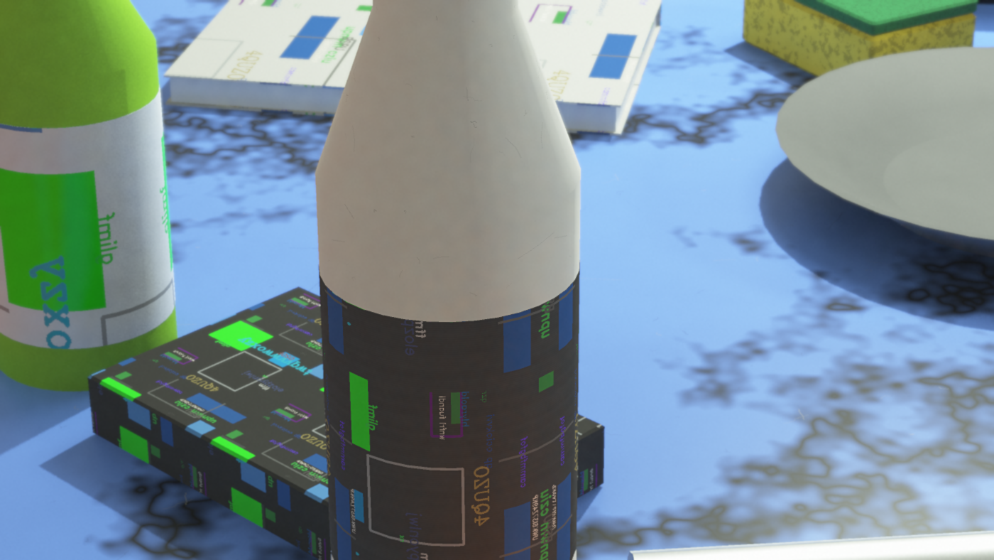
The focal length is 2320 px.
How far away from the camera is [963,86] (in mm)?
908

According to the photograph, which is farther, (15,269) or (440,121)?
(15,269)

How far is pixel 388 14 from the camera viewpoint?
1.628ft

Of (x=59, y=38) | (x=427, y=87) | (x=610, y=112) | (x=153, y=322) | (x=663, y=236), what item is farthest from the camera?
(x=610, y=112)

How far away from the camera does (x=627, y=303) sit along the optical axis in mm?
772

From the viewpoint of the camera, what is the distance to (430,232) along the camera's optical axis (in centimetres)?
49.8

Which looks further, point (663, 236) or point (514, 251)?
point (663, 236)

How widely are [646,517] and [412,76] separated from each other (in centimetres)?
20.0

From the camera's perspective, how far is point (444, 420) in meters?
0.518

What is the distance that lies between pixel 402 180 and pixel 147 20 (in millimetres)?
553

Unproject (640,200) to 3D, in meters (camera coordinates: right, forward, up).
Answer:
(0.052, 0.847, 0.029)

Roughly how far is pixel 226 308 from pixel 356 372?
0.255 meters

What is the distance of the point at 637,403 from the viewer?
27.96 inches

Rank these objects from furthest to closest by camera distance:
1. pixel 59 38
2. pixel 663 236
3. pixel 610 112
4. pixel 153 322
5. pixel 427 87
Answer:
1. pixel 610 112
2. pixel 663 236
3. pixel 153 322
4. pixel 59 38
5. pixel 427 87

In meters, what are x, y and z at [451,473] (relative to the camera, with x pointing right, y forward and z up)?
(-0.010, 0.523, -0.044)

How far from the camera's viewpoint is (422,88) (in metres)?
0.494

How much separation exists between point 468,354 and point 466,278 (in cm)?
1.9

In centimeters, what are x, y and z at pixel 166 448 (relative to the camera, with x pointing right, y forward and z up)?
(-9.5, 66.8, -4.9)

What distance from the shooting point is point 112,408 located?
0.682 meters

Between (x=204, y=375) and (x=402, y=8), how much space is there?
220 millimetres

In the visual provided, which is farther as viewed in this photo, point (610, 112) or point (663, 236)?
point (610, 112)

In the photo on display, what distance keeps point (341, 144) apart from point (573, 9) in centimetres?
50.1

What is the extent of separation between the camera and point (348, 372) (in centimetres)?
52.4
